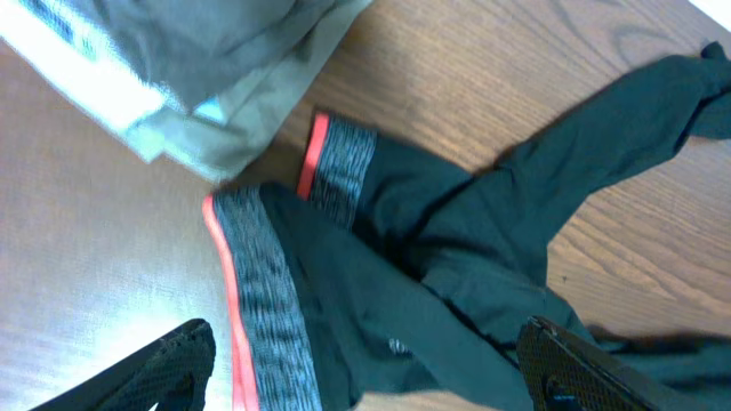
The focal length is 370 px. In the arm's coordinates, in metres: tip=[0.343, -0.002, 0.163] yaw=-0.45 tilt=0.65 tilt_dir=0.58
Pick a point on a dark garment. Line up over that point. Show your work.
Dark garment: pixel (386, 272)
Where the gripper would land: (284, 281)
Error right in the image ≈ 0.058 m
Error up in the image ≈ 0.006 m
Image right, in the arm's axes = (cos(yaw), sin(yaw)) = (cos(-0.45), sin(-0.45)) = (0.900, -0.435)
Image up, in the arm's axes = (-sin(yaw), cos(yaw)) = (0.435, 0.900)
Move = error right * image right + error up * image up = 0.058 * (0.900, -0.435) + 0.006 * (0.435, 0.900) = (0.055, -0.020) m
New position = tip + move = (0.343, -0.002) + (0.055, -0.020) = (0.398, -0.022) m
Distance to move = sqrt(0.055^2 + (-0.020)^2) = 0.059 m
Lined up already (within 0.02 m)? 0.059 >= 0.02, so no
